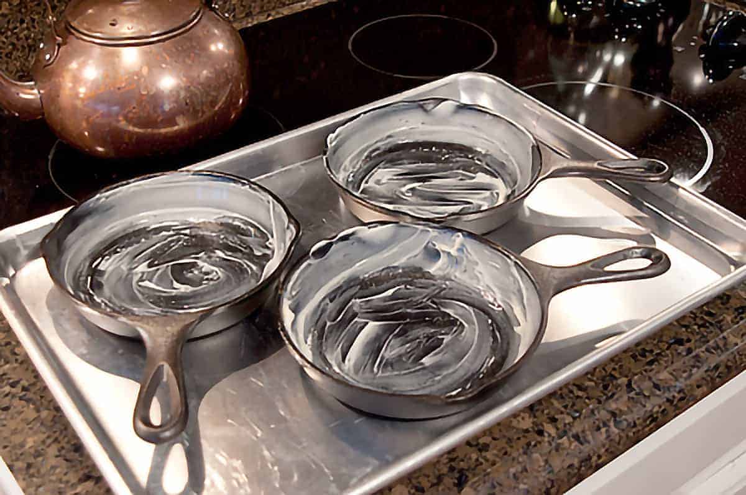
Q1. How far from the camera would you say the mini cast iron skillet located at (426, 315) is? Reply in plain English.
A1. Seen from the camera, the mini cast iron skillet located at (426, 315) lies at a depth of 0.813 m.

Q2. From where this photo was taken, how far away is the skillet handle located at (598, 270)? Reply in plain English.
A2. Along the camera's viewing axis, the skillet handle located at (598, 270) is 0.817 m out.

